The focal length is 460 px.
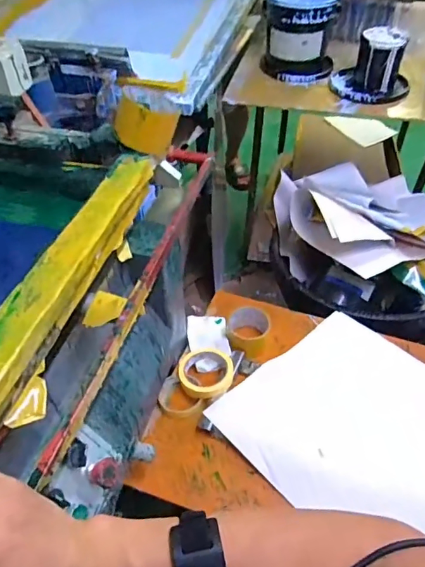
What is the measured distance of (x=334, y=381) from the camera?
847 millimetres

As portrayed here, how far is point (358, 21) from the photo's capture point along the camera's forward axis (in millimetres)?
1638

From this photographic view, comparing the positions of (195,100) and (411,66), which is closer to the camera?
(195,100)

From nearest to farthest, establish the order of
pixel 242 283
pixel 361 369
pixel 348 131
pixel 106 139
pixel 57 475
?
pixel 57 475, pixel 106 139, pixel 361 369, pixel 242 283, pixel 348 131

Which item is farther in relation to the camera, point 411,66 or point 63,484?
point 411,66

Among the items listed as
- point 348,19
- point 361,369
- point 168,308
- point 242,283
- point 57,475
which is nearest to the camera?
point 57,475

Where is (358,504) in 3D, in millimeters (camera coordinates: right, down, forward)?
(229, 346, 690)

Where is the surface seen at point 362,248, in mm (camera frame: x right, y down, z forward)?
(353, -80, 1097)

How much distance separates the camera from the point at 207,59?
1329 millimetres

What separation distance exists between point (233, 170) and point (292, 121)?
14.82 inches

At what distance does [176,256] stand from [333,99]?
862 mm

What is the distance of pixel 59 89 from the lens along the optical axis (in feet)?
3.98

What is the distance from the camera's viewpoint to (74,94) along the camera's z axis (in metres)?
1.21

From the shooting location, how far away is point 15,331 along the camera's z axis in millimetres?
416

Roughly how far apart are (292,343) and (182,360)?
22.9 cm

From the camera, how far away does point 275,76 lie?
4.689 feet

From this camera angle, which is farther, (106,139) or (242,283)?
(242,283)

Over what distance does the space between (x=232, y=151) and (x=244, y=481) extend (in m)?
2.02

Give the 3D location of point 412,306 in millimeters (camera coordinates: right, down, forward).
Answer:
(545, 67, 1259)

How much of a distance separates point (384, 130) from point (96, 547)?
241.7 centimetres

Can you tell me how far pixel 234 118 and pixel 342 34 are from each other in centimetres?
77.7

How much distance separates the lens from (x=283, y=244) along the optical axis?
1282 millimetres

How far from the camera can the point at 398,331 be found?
1.10 metres
